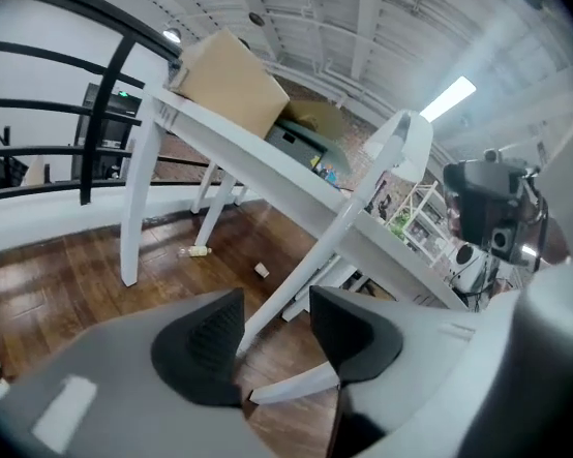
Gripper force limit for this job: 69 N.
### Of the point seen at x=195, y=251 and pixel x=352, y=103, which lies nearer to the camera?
the point seen at x=195, y=251

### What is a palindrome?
A palindrome is a word or phrase that reads the same forwards and backwards.

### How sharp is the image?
Slightly soft and hazy.

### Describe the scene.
A tilted wide-angle view shows a room with a brown floor, a long white table and a black railing on the left. A cardboard box and other items sit on the table, and a few small objects lie on the floor. Dark gripper fingers are at the bottom, and a dark robotic-looking device is at the right.

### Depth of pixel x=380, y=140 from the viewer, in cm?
39.5 cm

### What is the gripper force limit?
The gripper force limit is 69 N.

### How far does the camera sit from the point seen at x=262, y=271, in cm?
113.4 cm

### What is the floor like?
The floor is brown and looks like wood planks.

